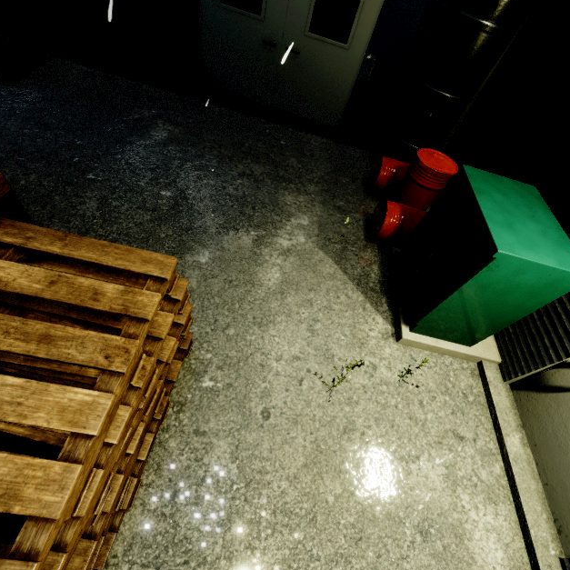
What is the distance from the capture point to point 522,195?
297 cm

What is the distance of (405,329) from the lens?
3432 mm

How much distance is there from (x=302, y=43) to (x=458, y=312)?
17.5ft

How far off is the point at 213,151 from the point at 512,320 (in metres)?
4.82

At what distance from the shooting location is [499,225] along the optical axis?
2.52 m

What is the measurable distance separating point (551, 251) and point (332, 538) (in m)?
2.97

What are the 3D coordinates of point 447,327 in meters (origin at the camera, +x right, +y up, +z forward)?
(1.81, -0.48, 3.24)

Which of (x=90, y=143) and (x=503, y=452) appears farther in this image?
(x=90, y=143)

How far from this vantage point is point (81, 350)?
146cm

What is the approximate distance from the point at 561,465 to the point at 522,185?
276 cm

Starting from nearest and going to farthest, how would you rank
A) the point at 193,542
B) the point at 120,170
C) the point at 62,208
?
1. the point at 193,542
2. the point at 62,208
3. the point at 120,170

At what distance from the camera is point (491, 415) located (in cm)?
319

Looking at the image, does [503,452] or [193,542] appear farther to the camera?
[503,452]

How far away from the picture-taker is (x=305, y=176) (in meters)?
5.09

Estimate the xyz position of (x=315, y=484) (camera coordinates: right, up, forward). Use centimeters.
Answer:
(26, -169, 247)

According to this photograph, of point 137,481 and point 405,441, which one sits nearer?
point 137,481

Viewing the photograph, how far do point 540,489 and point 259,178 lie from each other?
507 centimetres

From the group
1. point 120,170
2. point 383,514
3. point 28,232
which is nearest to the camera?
point 28,232

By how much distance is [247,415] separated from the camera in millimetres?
2672

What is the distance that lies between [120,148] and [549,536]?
6735 millimetres

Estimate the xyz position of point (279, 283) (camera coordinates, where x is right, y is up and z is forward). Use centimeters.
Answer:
(-7, 2, 362)

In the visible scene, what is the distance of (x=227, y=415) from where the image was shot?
2.64 m

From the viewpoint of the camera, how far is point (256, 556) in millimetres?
2132
